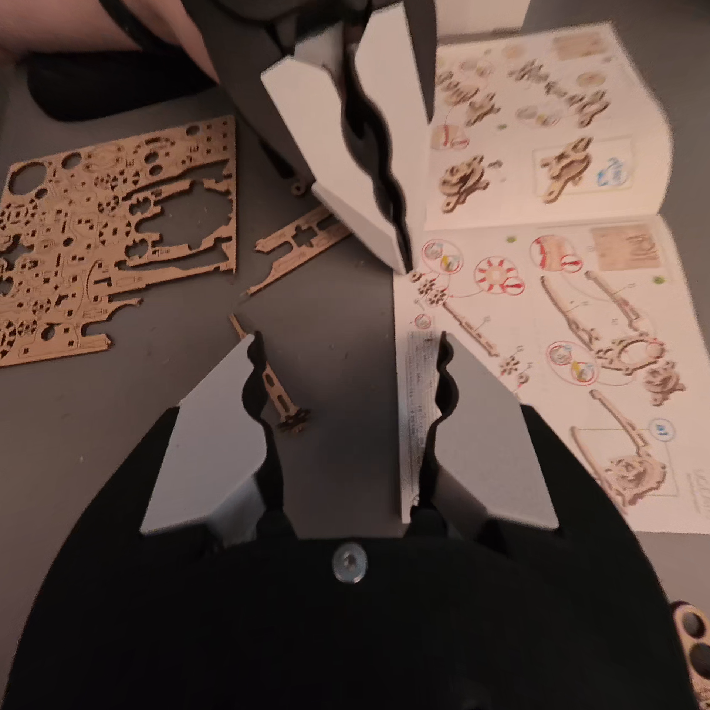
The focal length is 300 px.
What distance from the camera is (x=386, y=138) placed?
13.3 centimetres

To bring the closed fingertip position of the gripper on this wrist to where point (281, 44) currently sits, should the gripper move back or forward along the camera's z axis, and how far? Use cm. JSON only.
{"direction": "back", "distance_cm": 3.5}

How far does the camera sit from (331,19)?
4.81 inches

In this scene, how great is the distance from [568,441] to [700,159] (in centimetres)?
17.7

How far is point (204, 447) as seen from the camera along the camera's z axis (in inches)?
2.97

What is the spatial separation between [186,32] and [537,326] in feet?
0.730

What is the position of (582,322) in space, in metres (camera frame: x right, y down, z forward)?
(0.115, -0.016, 0.150)

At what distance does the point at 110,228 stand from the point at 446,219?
0.218m

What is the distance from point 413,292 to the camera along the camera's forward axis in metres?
0.165

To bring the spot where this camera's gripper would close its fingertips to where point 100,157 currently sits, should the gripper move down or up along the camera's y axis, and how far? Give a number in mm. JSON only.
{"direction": "up", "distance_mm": 132}

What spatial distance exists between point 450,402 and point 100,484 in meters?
0.186

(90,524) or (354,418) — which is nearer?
(90,524)

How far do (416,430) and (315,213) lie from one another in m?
0.140

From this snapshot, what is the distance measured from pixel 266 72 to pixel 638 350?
20.3 cm

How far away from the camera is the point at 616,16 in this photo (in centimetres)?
19.9

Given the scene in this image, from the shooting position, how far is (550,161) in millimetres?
160

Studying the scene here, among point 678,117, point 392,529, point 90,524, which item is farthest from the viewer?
point 678,117

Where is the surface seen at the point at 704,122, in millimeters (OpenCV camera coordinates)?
(201, -134, 171)

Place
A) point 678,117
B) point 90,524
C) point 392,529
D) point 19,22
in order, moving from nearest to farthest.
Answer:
point 90,524, point 392,529, point 678,117, point 19,22

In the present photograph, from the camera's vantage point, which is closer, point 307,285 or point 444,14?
point 307,285

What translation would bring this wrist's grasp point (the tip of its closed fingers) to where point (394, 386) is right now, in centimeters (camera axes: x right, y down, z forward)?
(2.2, 3.0, 0.1)

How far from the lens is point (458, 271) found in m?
0.165

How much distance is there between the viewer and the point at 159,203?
20.4 cm

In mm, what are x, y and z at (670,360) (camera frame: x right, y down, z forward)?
(149, 3, 140)

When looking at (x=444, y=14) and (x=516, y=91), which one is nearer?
(x=516, y=91)

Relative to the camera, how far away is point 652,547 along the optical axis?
0.124m

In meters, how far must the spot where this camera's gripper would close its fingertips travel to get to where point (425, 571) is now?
0.116
